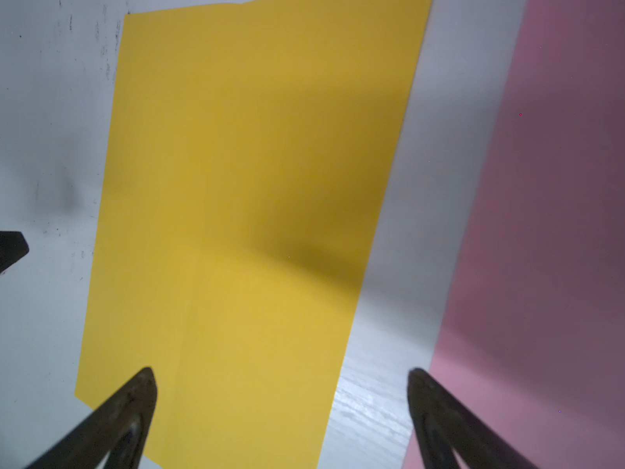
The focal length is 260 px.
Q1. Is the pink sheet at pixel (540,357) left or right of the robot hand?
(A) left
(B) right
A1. (B)

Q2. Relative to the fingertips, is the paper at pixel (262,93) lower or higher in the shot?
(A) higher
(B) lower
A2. (A)

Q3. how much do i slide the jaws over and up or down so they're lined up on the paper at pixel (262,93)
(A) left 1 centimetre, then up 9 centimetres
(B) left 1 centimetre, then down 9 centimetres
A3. (A)

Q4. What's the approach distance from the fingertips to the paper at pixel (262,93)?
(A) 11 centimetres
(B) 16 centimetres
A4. (A)

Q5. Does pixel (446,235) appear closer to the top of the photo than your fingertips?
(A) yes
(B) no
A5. (A)

